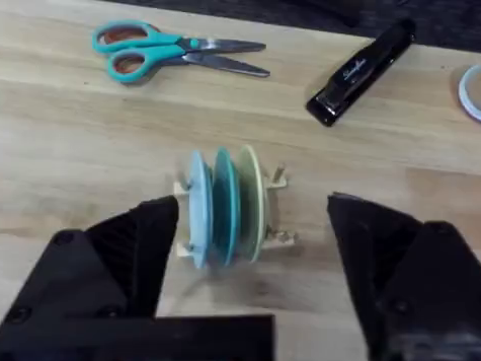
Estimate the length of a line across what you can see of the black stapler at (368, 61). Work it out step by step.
Actual span: about 18.0 cm
Edge pixels: (315, 117), (410, 19)
Span in pixels = sqrt((410 - 315)^2 + (117 - 19)^2) = 136 px
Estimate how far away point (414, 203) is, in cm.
44.2
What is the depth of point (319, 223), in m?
0.43
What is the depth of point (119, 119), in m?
0.44
